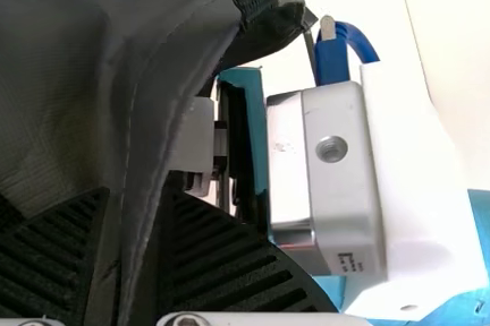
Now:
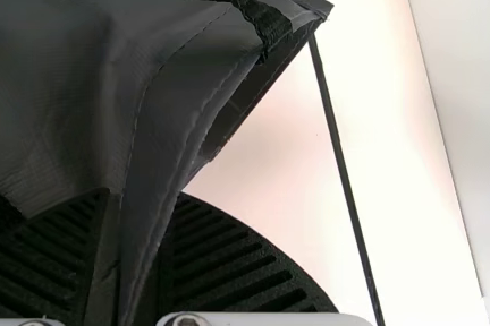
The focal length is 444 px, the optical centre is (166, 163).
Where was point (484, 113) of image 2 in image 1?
[483, 119]
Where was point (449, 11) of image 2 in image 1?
[447, 18]
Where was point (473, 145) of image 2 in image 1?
[472, 151]
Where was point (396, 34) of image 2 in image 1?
[394, 40]
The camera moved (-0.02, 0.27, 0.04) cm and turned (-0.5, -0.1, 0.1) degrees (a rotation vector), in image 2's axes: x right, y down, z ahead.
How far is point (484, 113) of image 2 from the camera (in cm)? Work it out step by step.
Same point in image 1: (483, 119)
Lens distortion: small
With the camera's turn undone = (483, 119) rotated by (0.5, 0.1, -0.1) degrees = (484, 114)
Disparity in y = 114 - 113 = 1 px, too small to triangulate
Depth ≈ 68.7 cm
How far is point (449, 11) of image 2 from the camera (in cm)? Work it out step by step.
Same point in image 1: (447, 18)
Lens distortion: small
With the camera's turn undone = (447, 18) rotated by (0.5, 0.1, -0.1) degrees = (449, 13)
Disparity in y = 13 - 11 = 2 px, too small to triangulate
Depth ≈ 70.5 cm
